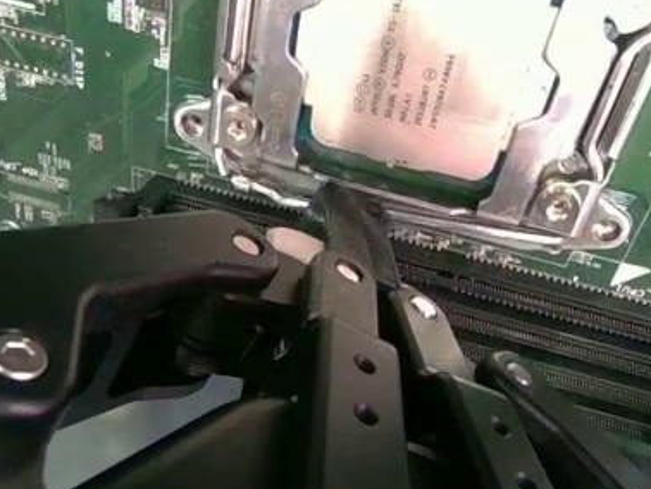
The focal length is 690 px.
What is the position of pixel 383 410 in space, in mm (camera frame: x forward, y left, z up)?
(86, -7, -21)

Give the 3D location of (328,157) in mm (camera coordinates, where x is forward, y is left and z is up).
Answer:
(151, 0, 19)

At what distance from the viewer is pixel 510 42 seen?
128 millimetres

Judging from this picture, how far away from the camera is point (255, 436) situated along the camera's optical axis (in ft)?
0.27

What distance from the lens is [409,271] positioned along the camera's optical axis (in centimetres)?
16.6

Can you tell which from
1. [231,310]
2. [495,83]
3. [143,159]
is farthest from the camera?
[143,159]

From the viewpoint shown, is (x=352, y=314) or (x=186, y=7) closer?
(x=352, y=314)

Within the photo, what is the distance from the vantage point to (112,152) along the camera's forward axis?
169 millimetres

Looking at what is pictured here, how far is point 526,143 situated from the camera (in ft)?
0.45

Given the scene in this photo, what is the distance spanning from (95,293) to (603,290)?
4.67 inches

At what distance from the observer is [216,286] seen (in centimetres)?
10.4

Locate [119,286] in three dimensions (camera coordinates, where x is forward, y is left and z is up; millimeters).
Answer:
(88, 27, -6)

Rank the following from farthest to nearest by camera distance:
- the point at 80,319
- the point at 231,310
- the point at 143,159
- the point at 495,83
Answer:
the point at 143,159 > the point at 495,83 > the point at 231,310 > the point at 80,319

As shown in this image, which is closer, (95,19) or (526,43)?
(526,43)

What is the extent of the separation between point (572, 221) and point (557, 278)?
0.02 m

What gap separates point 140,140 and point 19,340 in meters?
0.10

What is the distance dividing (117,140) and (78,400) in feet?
0.29

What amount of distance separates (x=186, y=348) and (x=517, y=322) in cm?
9.0

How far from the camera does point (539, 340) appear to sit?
6.61 inches

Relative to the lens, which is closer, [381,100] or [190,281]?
[190,281]

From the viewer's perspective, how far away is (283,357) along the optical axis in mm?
108

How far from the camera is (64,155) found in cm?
17.2

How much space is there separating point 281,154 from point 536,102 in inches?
2.12
